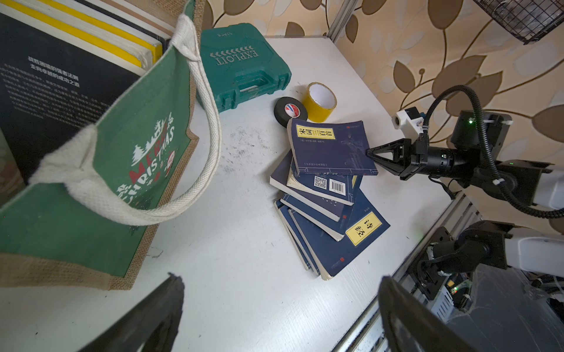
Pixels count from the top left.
fingertips to the top navy book at [332, 149] along approach axis = 13 inches
TCP correction for the canvas bag at [137, 170] = 5 inches to the left, 0 inches up
side shift to align with the top navy book at [332, 149] = 4 inches to the right
